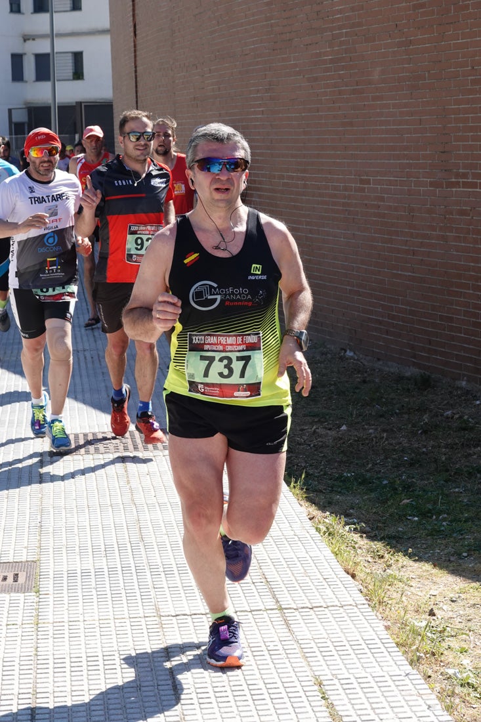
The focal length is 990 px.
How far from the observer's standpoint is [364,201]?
32.5 ft

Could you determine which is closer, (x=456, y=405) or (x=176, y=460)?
(x=176, y=460)

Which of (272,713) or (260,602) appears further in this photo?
(260,602)

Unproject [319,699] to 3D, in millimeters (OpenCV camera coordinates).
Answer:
(300, 1288, 3760)

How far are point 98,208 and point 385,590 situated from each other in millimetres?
3508

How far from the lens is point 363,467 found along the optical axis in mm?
7180

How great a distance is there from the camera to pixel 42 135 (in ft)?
22.3

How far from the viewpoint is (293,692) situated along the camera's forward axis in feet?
12.5

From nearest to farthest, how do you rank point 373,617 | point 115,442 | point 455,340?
point 373,617
point 115,442
point 455,340

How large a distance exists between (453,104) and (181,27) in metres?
7.87

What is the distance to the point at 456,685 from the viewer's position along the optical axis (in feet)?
13.1

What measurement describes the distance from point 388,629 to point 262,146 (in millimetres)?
8614

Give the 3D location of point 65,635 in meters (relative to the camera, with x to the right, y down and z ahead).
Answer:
(-0.76, 1.20, 4.32)

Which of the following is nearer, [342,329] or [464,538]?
[464,538]

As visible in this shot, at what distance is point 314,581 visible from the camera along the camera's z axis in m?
4.84

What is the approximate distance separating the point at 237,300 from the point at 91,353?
6947mm

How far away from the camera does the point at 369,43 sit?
9477mm

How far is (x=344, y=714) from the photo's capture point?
365cm

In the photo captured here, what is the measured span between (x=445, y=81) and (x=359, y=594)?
17.4 feet

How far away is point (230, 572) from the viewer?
4.38 meters

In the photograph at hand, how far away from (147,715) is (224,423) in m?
1.16

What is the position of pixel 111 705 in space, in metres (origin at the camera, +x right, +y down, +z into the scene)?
(-0.49, 1.31, 3.74)

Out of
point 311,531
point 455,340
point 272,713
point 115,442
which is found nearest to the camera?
point 272,713
